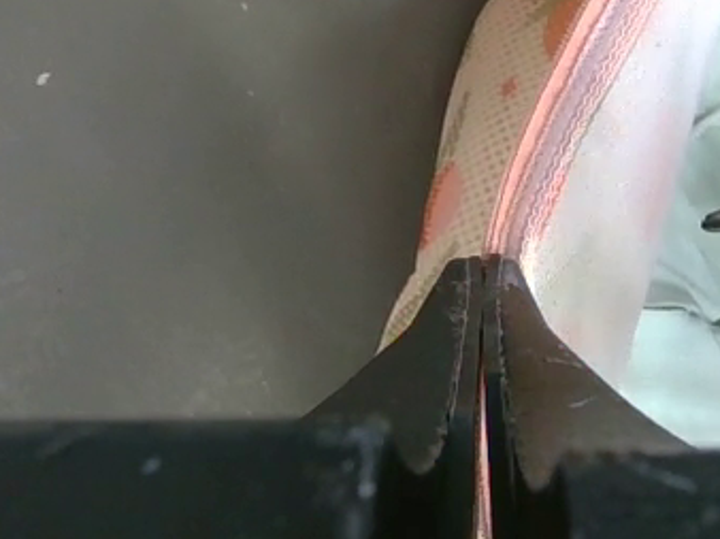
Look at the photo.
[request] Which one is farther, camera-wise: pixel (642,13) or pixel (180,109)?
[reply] pixel (180,109)
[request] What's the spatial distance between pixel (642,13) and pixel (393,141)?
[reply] approx. 14.4 centimetres
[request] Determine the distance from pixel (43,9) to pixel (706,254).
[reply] approx. 22.2 centimetres
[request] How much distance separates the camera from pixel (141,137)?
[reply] approx. 26.3 centimetres
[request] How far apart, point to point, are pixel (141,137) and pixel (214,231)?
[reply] approx. 3.6 centimetres
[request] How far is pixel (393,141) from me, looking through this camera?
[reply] approx. 28.1 centimetres
